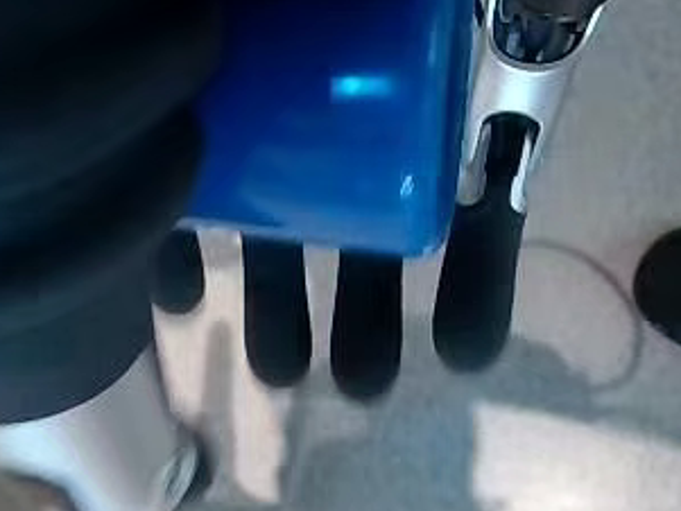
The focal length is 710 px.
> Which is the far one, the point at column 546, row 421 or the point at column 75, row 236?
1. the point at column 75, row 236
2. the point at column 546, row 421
2. the point at column 546, row 421
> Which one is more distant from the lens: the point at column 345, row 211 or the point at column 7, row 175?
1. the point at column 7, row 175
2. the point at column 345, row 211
2. the point at column 345, row 211
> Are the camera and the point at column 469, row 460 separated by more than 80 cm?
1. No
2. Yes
1. No
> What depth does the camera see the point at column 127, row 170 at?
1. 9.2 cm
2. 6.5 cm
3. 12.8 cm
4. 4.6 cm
2. 6.5 cm
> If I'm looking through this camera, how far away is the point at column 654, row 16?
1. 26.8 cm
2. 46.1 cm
2. 46.1 cm
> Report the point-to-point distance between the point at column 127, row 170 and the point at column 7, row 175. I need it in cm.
1.3 cm
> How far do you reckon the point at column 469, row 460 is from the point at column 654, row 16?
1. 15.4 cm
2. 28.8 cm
2. 28.8 cm
